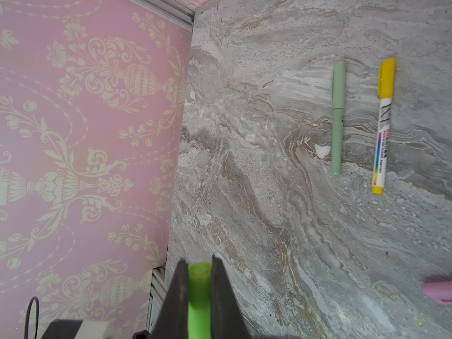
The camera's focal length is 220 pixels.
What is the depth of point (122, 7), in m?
0.553
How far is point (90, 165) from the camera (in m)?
0.541
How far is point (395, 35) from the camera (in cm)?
24.5
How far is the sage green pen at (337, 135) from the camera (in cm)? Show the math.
Real span ≈ 13.8 cm
Edges: (336, 175), (339, 61)
Span in the image = √((339 - 336)² + (175 - 61)²) = 114 px
Distance = focal length · real span / span in the image = 220 · 13.8 / 114 = 26.6 cm
